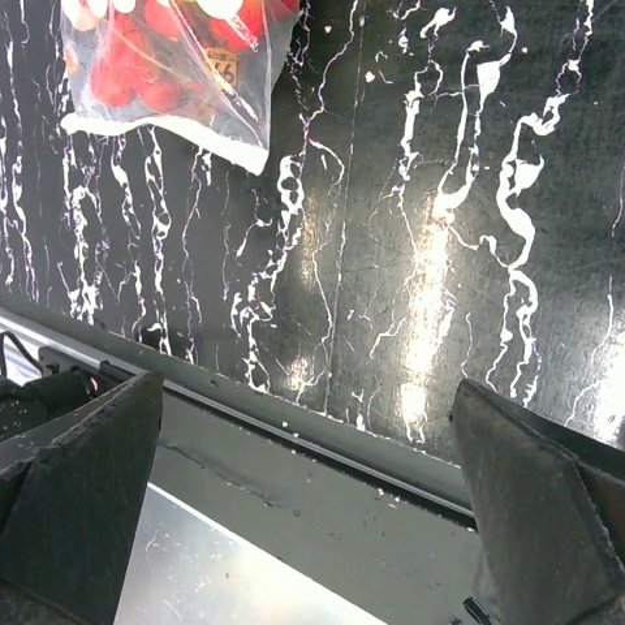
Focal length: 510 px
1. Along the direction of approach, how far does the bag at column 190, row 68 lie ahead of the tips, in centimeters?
26.1 cm
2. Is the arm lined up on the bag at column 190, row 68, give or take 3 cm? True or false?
false
